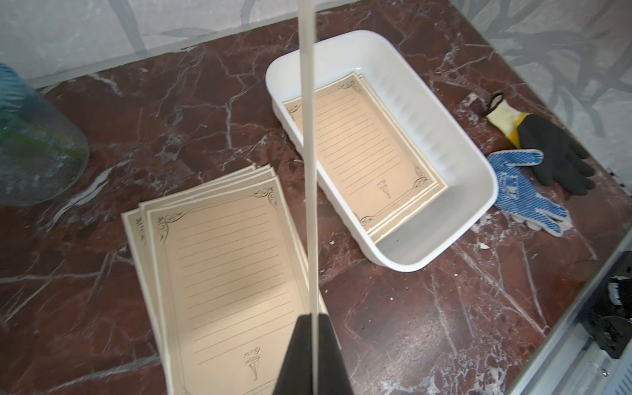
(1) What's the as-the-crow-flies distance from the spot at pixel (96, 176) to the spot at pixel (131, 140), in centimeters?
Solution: Approximately 6.5 centimeters
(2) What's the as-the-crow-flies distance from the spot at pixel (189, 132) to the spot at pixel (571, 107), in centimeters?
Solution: Approximately 87.7 centimeters
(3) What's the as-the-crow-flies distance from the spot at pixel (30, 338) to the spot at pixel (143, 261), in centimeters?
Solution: Approximately 12.4 centimeters
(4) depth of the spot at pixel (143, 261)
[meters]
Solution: Approximately 0.316 meters
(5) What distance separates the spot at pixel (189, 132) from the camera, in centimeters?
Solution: Approximately 38.6 centimeters
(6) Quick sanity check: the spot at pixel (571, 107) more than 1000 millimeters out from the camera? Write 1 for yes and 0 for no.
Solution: 0
